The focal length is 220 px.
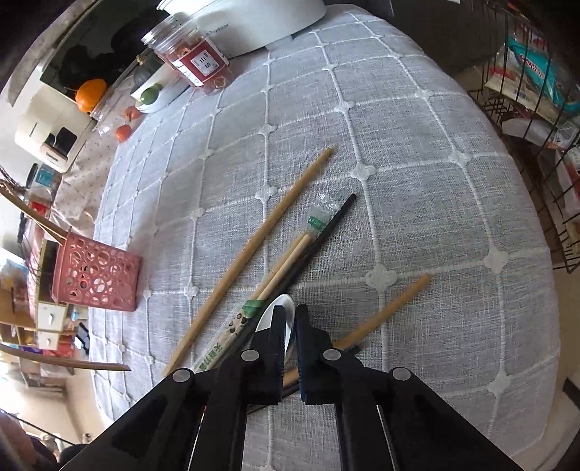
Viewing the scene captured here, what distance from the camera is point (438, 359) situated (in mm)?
91

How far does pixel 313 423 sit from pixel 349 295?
85 millimetres

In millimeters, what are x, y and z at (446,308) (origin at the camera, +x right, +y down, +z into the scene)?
(83, 29, 97)

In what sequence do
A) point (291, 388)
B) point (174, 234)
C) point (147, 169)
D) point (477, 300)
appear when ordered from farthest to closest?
point (147, 169) > point (174, 234) > point (291, 388) > point (477, 300)

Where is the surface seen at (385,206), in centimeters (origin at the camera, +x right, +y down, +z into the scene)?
(5.7, -3.0, 12.5)

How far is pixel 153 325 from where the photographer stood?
7.33 inches

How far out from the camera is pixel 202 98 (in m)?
0.252

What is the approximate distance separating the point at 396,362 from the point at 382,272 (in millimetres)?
51

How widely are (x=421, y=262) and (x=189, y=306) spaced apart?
173 millimetres

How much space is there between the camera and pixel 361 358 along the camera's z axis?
11.1cm

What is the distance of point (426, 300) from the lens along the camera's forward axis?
0.339ft

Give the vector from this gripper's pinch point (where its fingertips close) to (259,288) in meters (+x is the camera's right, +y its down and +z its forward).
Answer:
(-0.023, -0.014, 0.015)

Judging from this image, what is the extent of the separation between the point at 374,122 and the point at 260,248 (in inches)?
5.07

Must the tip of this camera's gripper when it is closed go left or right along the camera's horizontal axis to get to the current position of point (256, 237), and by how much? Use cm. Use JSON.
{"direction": "left", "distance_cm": 2.6}

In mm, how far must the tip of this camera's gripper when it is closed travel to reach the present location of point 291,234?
53

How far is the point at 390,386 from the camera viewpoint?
63 millimetres

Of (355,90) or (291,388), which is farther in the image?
(355,90)

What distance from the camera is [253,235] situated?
0.160m

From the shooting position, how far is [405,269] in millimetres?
112

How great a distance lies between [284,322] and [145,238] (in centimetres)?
20.9

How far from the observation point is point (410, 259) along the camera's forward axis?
0.369 ft

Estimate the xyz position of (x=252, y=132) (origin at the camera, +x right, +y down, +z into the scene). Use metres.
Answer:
(-0.037, -0.116, 0.187)

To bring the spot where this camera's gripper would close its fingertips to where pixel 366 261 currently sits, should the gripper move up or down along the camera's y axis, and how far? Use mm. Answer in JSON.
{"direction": "up", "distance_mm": 33}

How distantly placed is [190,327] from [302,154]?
0.162m

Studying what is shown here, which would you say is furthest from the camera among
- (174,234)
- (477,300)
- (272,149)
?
(174,234)

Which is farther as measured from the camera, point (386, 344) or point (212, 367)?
point (212, 367)

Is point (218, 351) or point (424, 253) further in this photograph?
point (218, 351)
